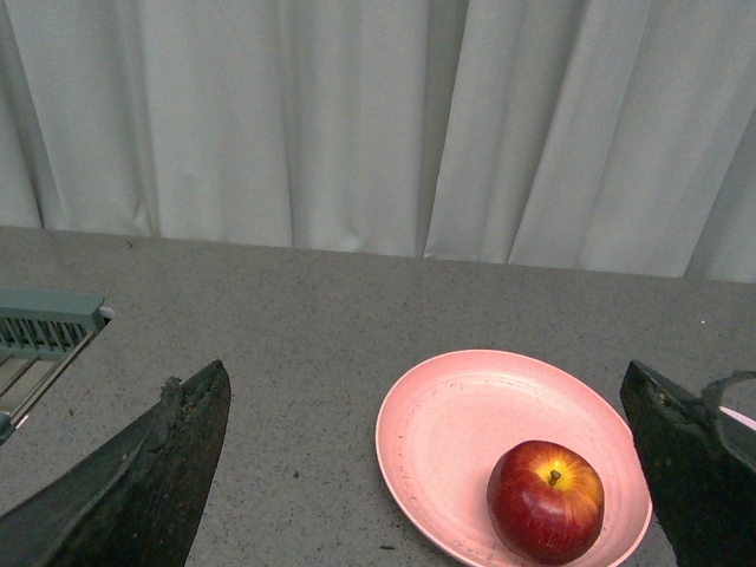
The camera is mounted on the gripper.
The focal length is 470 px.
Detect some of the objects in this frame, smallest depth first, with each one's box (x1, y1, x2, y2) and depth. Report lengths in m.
- red apple: [487, 441, 605, 565], 0.302 m
- pink plate: [376, 350, 651, 567], 0.434 m
- green plastic dish rack: [0, 287, 109, 445], 0.559 m
- white curtain: [0, 0, 756, 281], 0.582 m

